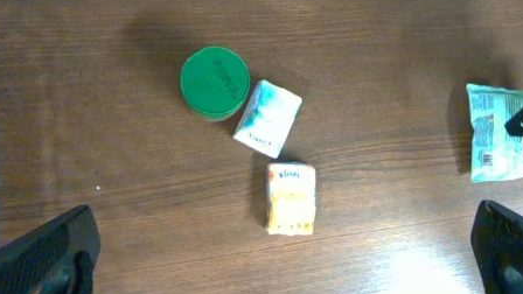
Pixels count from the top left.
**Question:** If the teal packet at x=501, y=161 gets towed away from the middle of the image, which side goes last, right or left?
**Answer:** left

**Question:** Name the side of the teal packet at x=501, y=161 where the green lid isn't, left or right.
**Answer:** right

